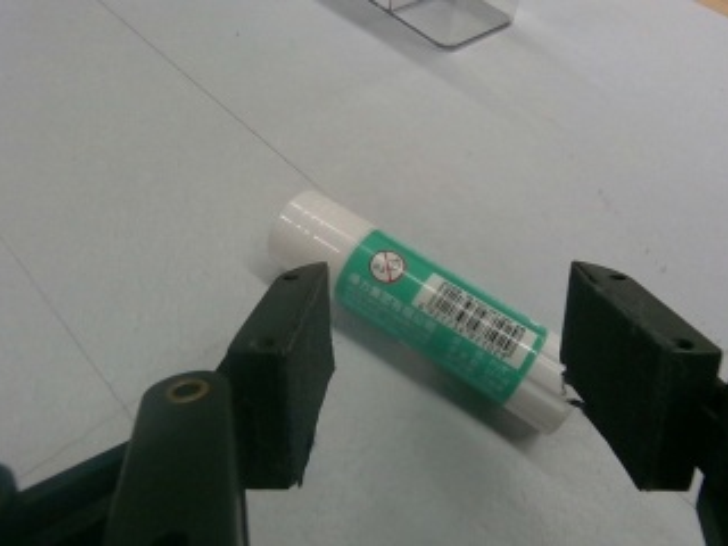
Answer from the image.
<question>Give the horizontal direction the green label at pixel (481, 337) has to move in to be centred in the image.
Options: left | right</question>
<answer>left</answer>
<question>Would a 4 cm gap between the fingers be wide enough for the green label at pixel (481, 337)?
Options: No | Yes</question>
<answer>Yes</answer>
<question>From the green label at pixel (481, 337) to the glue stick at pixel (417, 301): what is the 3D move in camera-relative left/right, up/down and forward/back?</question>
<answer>1.7 cm to the left, 0.9 cm up and 0.4 cm forward</answer>
